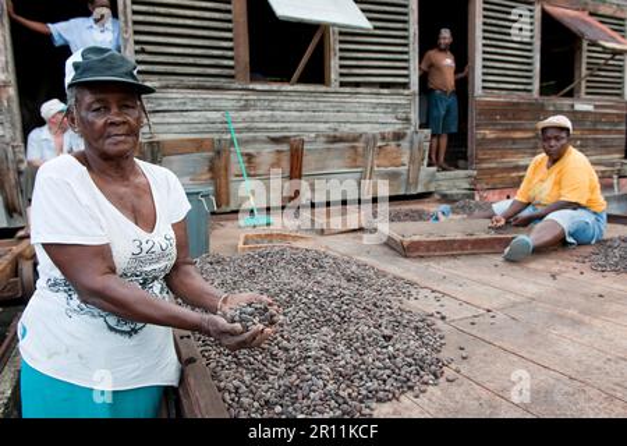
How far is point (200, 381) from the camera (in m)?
1.933
